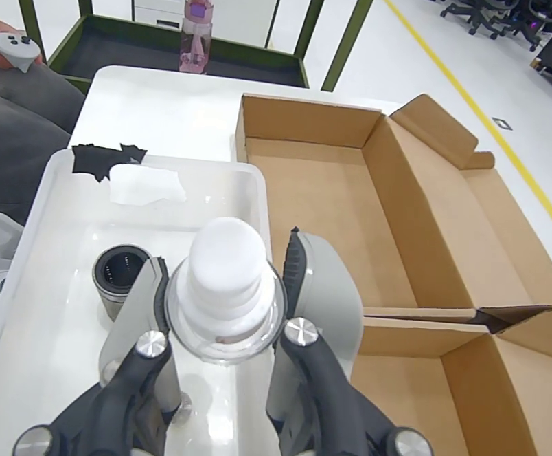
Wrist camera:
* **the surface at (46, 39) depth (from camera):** 64.2 in
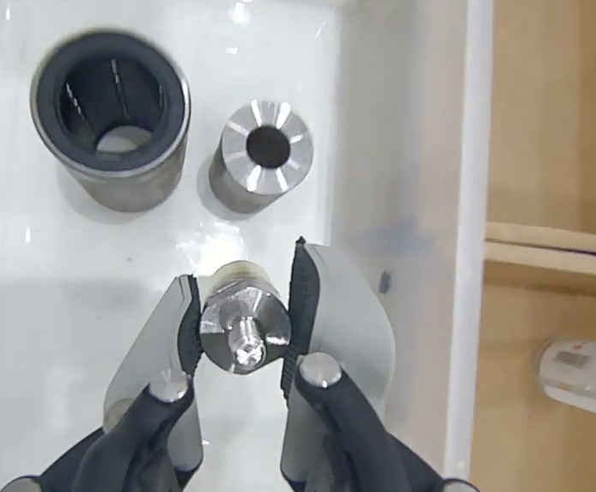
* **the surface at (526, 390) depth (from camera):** 10.1 in
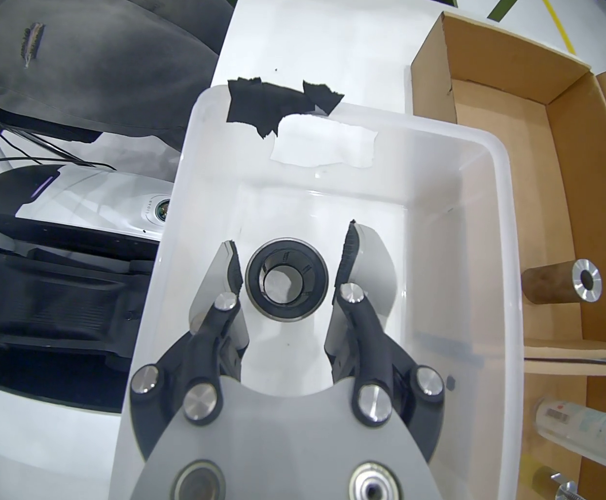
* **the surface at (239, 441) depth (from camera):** 2.0 in
